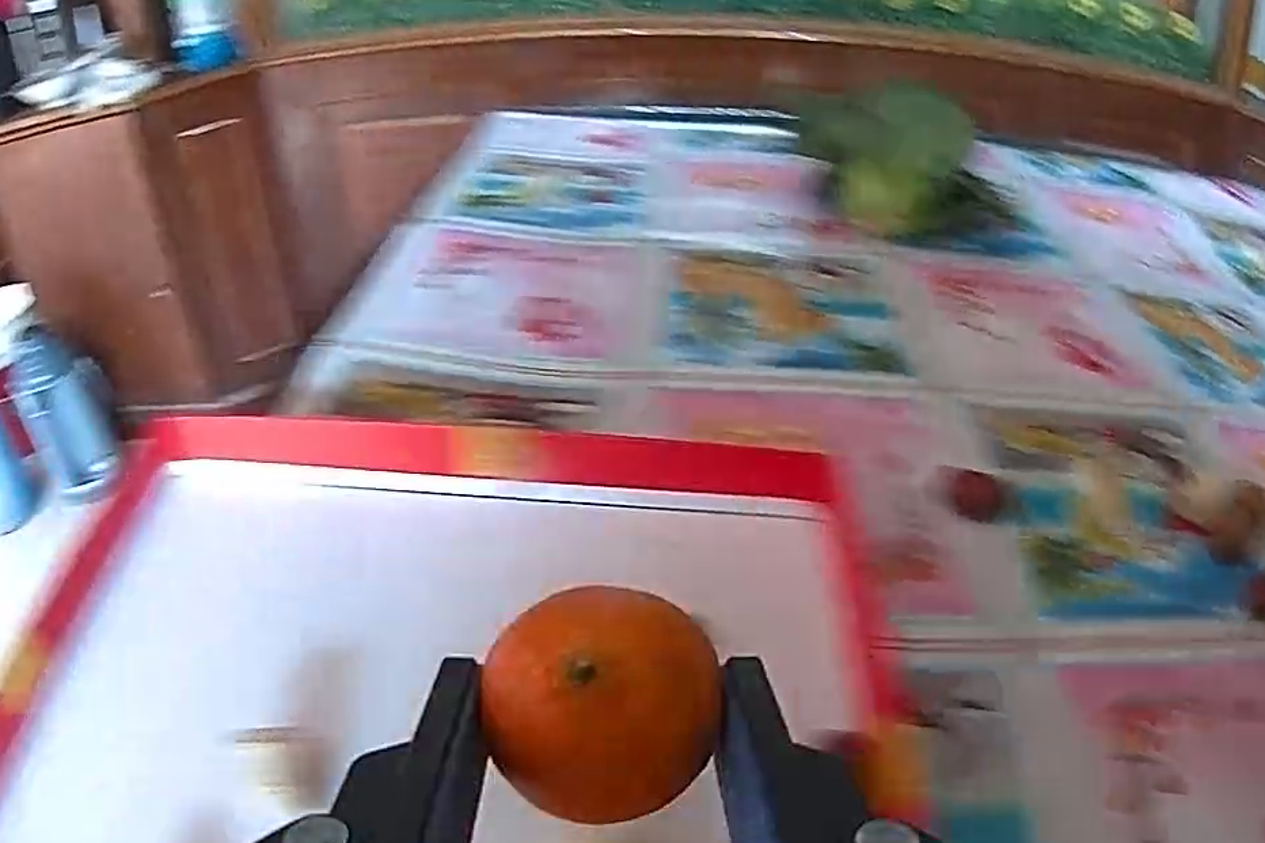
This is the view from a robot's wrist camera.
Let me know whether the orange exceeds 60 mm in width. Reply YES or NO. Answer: NO.
